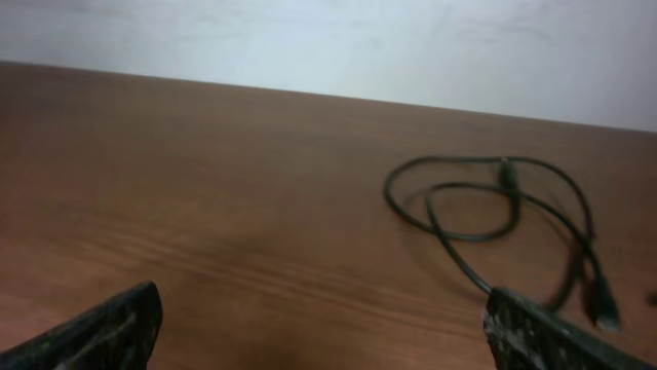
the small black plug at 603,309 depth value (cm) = 25.2
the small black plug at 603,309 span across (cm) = 1.9
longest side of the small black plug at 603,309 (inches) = 1.5
